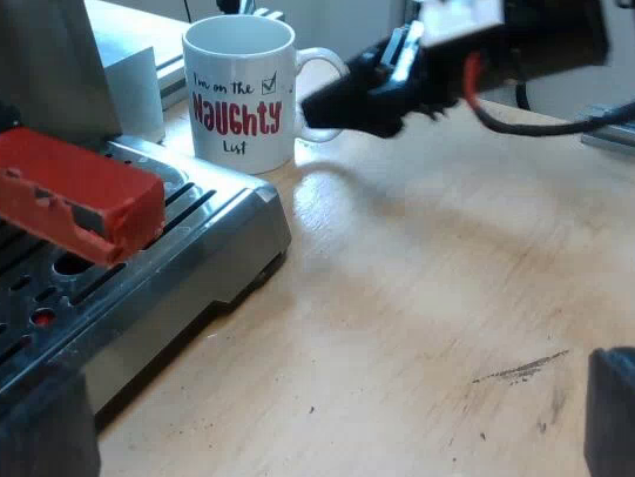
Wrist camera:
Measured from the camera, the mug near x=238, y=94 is 50.1 cm away.
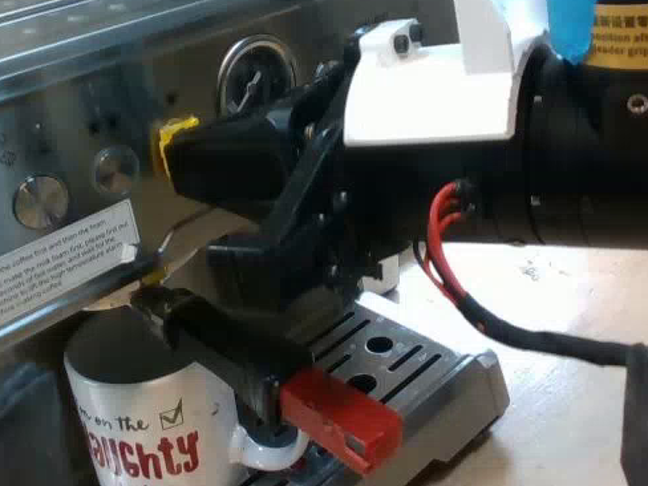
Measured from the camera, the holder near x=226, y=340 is 32.8 cm away.
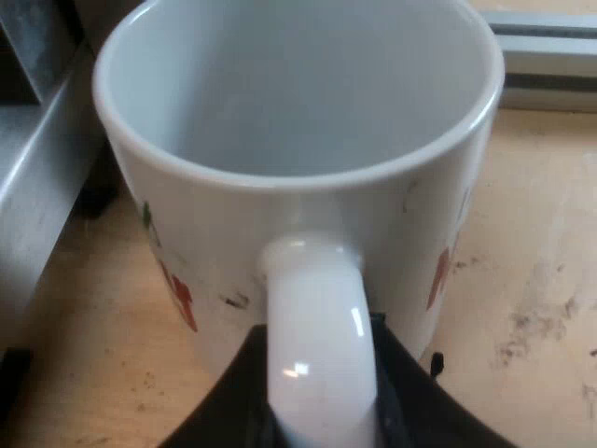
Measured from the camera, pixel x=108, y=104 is 11.5 cm away.
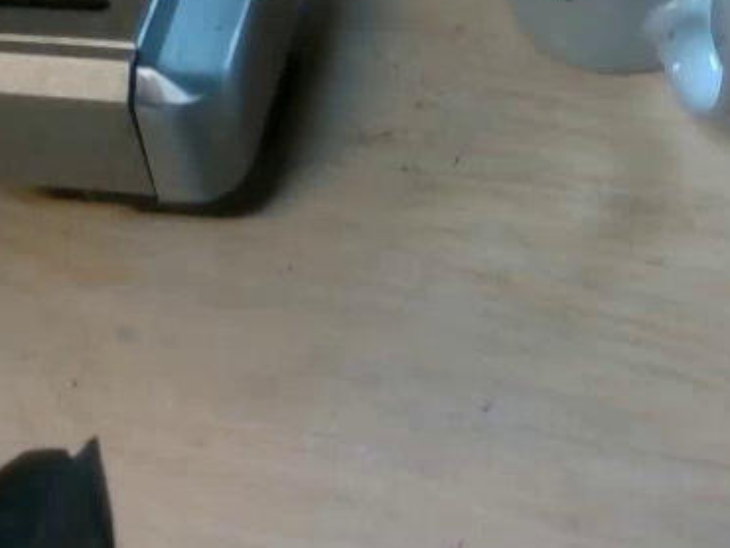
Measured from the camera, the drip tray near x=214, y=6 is 34.0 cm away.
